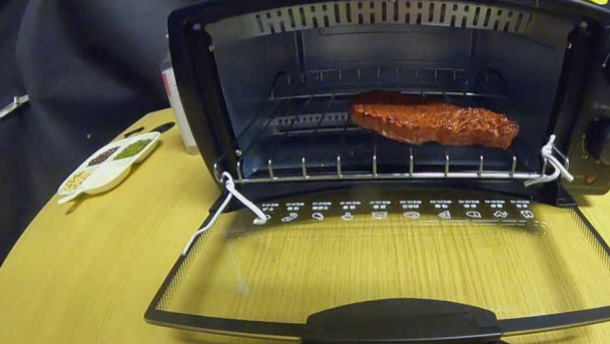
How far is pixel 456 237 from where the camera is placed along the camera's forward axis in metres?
0.202

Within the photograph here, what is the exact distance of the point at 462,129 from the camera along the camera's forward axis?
18.5 cm

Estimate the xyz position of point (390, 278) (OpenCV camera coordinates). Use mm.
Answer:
(50, 73, 183)

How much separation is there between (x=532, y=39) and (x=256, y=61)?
233mm

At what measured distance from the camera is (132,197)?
0.355 meters

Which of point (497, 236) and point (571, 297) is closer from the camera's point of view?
point (571, 297)

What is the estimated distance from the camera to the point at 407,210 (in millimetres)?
235

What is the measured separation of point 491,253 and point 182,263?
8.41 inches

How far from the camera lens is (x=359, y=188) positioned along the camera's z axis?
229mm

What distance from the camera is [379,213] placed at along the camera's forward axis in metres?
0.237

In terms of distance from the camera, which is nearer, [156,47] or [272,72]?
[272,72]

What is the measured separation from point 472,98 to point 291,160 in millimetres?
209

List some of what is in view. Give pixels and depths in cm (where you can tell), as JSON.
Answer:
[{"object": "wooden table", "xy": [69, 314]}, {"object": "door handle", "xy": [400, 328], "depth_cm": 11.3}, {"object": "rack", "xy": [361, 153]}]

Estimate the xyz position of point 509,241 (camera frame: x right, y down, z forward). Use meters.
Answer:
(0.140, 0.051, 0.189)

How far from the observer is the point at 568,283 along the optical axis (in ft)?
0.479

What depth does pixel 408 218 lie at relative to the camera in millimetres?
228

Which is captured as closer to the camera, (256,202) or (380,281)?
(380,281)

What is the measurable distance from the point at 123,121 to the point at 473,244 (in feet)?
2.773
